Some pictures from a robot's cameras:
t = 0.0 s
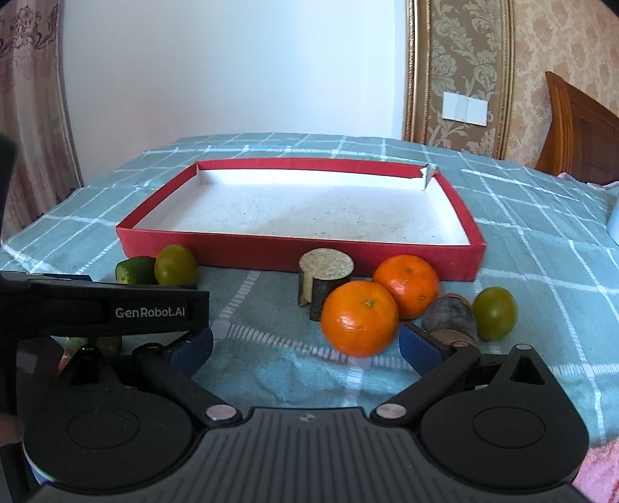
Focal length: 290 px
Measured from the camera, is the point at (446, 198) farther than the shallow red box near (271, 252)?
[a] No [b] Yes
[b]
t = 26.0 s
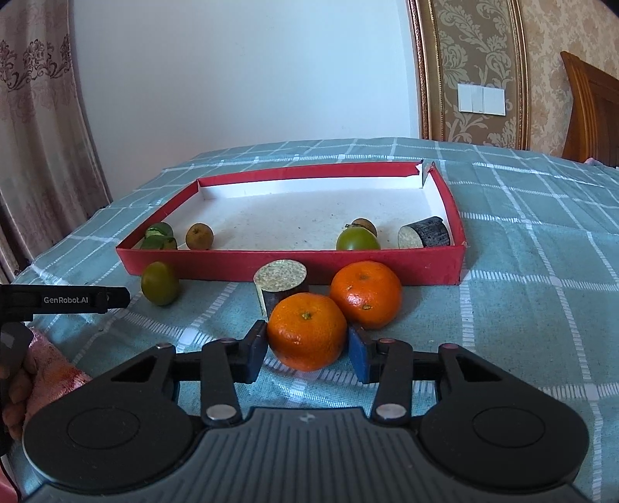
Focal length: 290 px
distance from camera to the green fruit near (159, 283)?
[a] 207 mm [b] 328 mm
[a]
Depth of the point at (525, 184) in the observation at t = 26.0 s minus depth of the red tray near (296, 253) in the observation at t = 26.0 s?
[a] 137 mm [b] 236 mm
[a]
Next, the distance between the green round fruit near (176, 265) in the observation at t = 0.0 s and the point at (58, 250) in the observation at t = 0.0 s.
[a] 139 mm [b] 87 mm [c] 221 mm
[c]
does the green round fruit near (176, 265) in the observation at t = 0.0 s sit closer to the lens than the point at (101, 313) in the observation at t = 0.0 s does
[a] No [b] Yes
[a]
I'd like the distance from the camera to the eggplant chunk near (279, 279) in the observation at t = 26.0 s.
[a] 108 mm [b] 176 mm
[b]
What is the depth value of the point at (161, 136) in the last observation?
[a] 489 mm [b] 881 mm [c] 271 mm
[b]
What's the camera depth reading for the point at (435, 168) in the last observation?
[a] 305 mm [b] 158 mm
[a]
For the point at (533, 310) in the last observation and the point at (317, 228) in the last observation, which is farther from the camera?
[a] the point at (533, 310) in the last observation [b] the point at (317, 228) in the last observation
[b]
